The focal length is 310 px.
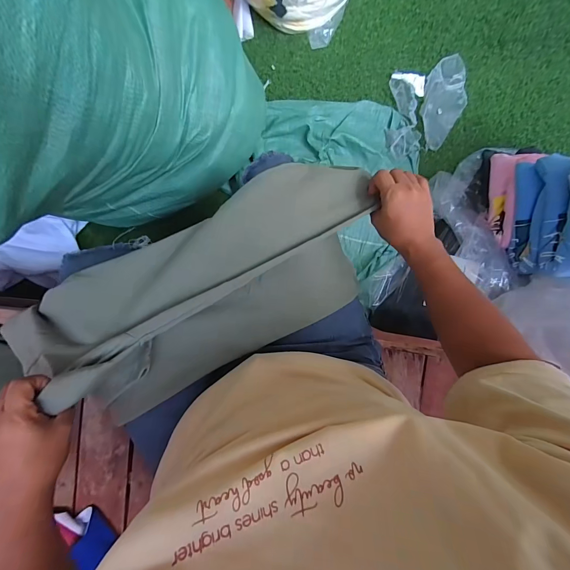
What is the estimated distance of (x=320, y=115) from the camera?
0.802 meters

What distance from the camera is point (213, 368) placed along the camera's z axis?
0.379m

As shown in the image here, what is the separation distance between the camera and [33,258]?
72.4 cm

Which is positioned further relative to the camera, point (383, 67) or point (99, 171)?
point (383, 67)

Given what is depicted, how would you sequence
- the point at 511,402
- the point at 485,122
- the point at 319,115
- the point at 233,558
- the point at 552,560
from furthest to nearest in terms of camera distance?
the point at 485,122
the point at 319,115
the point at 511,402
the point at 233,558
the point at 552,560

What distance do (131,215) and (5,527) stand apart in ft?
1.713

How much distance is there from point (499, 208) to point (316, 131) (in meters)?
0.535

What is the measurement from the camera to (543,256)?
704 millimetres

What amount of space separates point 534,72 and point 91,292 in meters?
1.275

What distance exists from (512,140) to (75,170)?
111.7cm

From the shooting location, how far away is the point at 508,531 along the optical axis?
140 millimetres

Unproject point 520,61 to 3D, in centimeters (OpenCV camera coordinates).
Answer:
(68.6, -65.3, 89.0)

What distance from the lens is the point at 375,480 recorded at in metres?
0.185

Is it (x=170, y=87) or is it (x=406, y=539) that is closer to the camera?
(x=406, y=539)

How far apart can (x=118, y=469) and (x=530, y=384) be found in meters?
0.598

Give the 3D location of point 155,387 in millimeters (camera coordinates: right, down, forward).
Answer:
(-156, 124, 366)

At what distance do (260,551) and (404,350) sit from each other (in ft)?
1.400

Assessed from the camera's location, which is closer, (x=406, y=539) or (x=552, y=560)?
(x=552, y=560)

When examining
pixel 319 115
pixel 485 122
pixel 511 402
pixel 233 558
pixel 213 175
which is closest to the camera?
pixel 233 558

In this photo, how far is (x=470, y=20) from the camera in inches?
33.86

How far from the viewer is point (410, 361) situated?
0.535 meters

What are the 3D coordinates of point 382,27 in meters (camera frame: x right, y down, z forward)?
(0.263, -0.696, 0.827)

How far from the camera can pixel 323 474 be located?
196 mm
